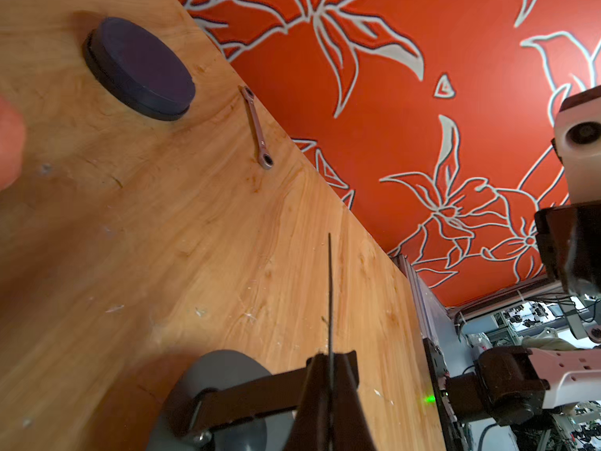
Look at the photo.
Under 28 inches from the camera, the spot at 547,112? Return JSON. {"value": true}
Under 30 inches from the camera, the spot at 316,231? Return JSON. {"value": true}
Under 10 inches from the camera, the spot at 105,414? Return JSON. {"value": true}
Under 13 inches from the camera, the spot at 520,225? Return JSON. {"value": false}
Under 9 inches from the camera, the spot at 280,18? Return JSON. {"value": false}
